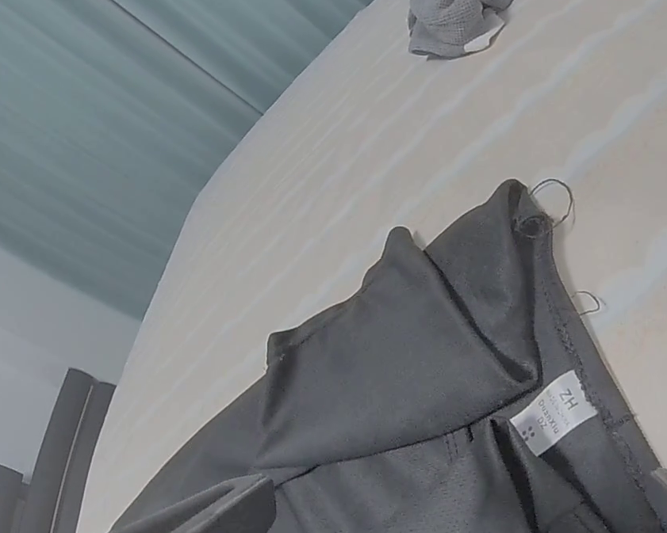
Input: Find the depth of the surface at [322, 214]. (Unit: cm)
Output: 40.8 centimetres
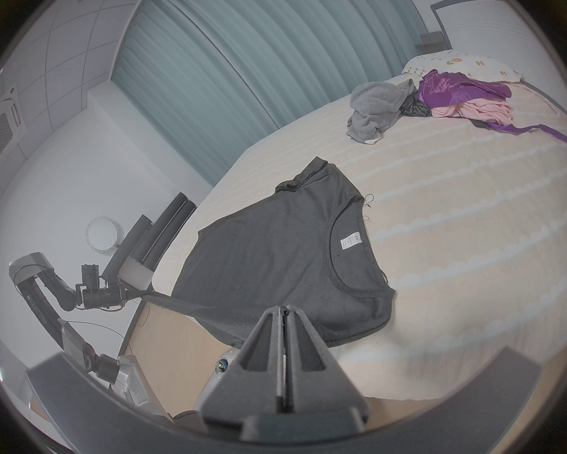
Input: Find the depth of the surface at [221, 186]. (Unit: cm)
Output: 102.1 centimetres
